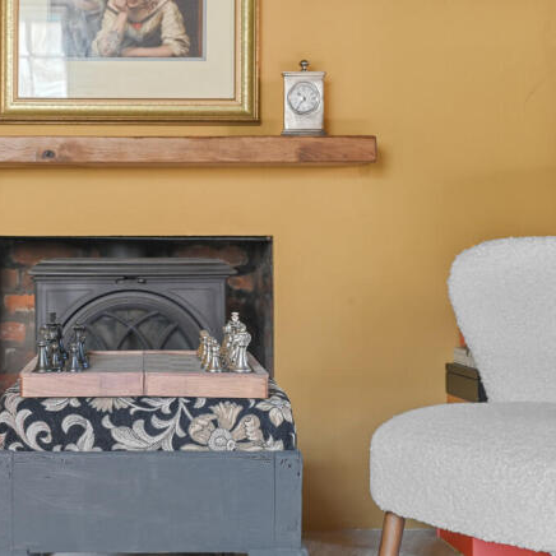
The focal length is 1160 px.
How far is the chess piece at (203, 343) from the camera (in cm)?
275.0
